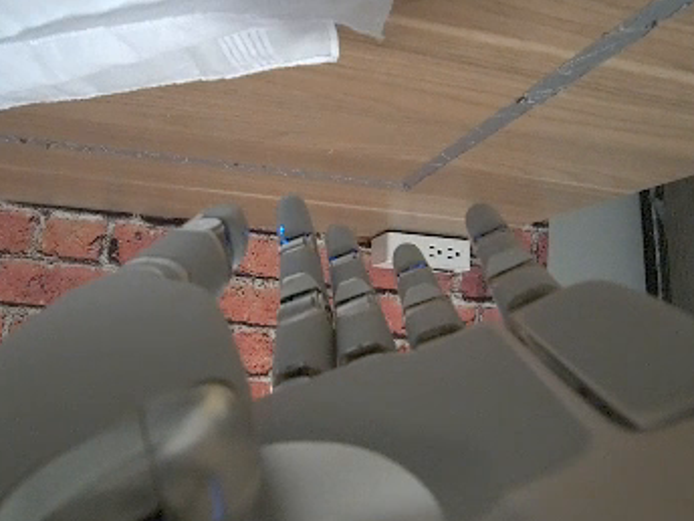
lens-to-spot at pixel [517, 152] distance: 0.387 metres.
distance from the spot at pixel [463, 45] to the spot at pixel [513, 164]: 0.191 metres.
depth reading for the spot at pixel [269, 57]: 0.252 metres.
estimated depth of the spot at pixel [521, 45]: 0.245 metres.
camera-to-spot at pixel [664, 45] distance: 0.247 metres.
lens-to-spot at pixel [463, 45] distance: 0.245 metres.
